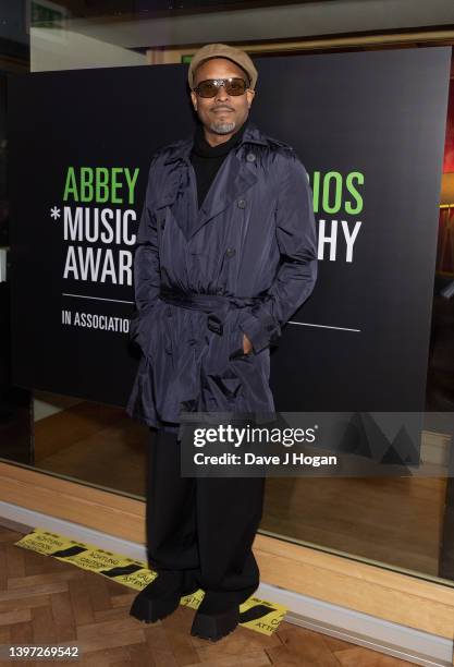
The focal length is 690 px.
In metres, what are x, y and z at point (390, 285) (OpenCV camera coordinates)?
(0.52, -0.15, 2.22)

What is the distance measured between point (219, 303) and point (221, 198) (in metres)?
0.31

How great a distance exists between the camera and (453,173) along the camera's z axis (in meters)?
2.35

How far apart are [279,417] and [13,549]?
1.29 m

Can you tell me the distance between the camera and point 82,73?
2.66m

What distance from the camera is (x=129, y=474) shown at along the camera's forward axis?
3127mm

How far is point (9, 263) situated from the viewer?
3084mm

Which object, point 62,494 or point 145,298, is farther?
point 62,494

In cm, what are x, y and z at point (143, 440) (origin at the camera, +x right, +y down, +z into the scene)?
(-40, 51, 333)

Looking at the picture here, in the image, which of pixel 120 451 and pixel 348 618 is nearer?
pixel 348 618

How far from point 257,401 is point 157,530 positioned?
603 millimetres

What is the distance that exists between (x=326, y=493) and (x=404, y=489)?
1.23 feet

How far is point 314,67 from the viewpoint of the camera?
2.22 meters

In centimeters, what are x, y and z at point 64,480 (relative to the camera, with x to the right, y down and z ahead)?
(-71, 64, 305)

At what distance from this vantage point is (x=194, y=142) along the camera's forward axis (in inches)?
87.2

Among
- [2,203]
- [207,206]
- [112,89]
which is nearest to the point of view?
[207,206]

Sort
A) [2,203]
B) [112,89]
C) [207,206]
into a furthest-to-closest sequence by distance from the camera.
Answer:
[2,203] → [112,89] → [207,206]

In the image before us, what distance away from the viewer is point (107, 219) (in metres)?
2.65

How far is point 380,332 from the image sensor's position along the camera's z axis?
7.38ft

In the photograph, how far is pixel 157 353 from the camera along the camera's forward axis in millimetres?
2182

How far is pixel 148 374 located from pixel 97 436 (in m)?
1.36

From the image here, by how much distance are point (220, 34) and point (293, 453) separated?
68.4 inches

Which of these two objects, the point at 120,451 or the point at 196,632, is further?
the point at 120,451
